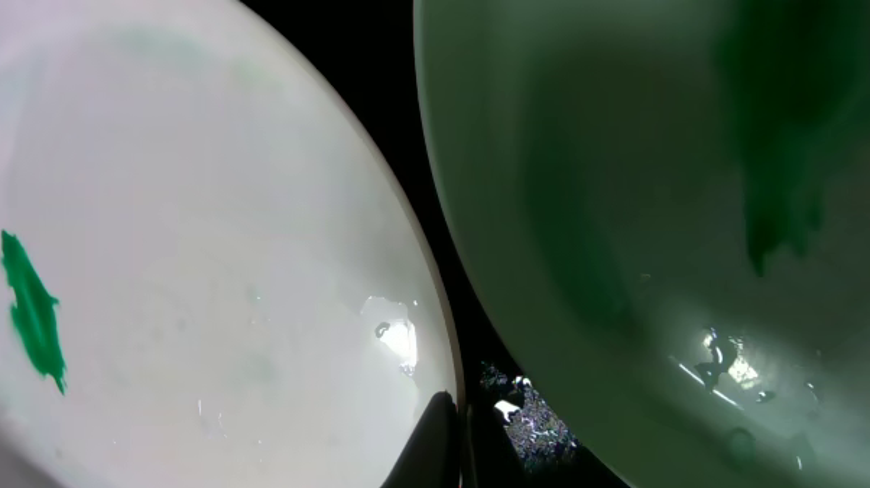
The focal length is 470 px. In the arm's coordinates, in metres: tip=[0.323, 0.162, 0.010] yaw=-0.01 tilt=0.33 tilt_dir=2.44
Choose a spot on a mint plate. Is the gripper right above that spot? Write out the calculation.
Mint plate: at (643, 217)
Where the gripper would land: (464, 399)
Gap right in the picture ≈ 0.034 m
Gap up in the picture ≈ 0.043 m
Picture right, in the arm's axes = (cos(yaw), sin(yaw)) = (cos(-0.01), sin(-0.01)) = (1.000, -0.010)
Picture up, in the arm's axes = (-sin(yaw), cos(yaw)) = (0.010, 1.000)
Move = gap right · picture right + gap up · picture up = 0.034 · (1.000, -0.010) + 0.043 · (0.010, 1.000) = (0.034, 0.043) m
Target = tip + move = (0.323, 0.162) + (0.034, 0.043) = (0.357, 0.205) m
Length of the move = √(0.034² + 0.043²) = 0.055 m
Lined up (within 0.02 m)? 0.055 ≥ 0.02, so no
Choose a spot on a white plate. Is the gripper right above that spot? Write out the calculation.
White plate: at (210, 289)
Where the gripper would land: (464, 399)
Gap right in the picture ≈ -0.068 m
Gap up in the picture ≈ 0.020 m
Picture right, in the arm's axes = (cos(yaw), sin(yaw)) = (cos(-0.01), sin(-0.01)) = (1.000, -0.010)
Picture up, in the arm's axes = (-sin(yaw), cos(yaw)) = (0.010, 1.000)
Move = gap right · picture right + gap up · picture up = -0.068 · (1.000, -0.010) + 0.020 · (0.010, 1.000) = (-0.068, 0.021) m
Target = tip + move = (0.323, 0.162) + (-0.068, 0.021) = (0.255, 0.183) m
Length of the move = √((-0.068)² + 0.021²) = 0.071 m
Lined up (within 0.02 m)? 0.071 ≥ 0.02, so no
